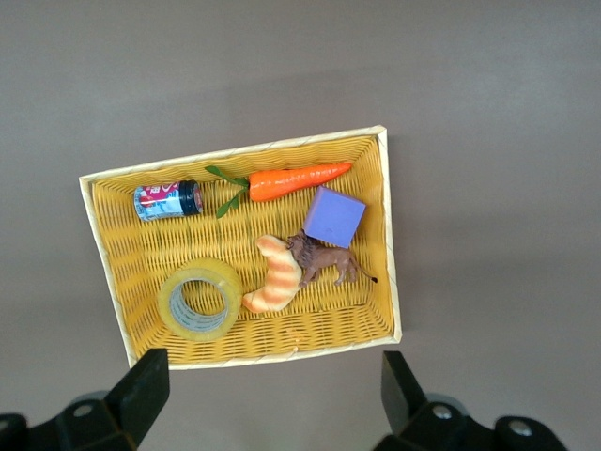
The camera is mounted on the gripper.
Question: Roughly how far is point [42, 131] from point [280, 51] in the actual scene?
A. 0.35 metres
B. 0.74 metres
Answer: A. 0.35 metres

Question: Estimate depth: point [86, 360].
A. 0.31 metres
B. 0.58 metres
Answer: B. 0.58 metres

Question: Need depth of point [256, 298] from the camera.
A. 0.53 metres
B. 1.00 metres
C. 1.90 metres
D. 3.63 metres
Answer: A. 0.53 metres

